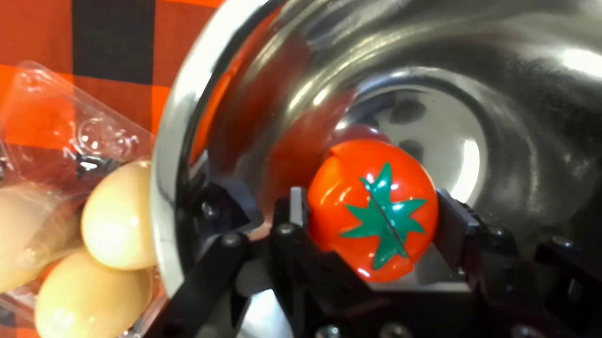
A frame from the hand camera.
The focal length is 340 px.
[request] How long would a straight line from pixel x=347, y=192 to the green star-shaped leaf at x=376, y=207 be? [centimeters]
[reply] Close to 1.3 centimeters.
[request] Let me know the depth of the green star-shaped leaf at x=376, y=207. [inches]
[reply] I'd say 5.3 inches.
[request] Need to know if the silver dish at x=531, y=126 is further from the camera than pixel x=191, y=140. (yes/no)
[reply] Yes.
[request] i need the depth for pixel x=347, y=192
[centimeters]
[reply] 13.6 centimeters from the camera.
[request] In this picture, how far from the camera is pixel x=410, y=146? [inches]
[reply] Maybe 7.1 inches.
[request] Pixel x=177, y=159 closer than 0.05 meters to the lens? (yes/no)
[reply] No.
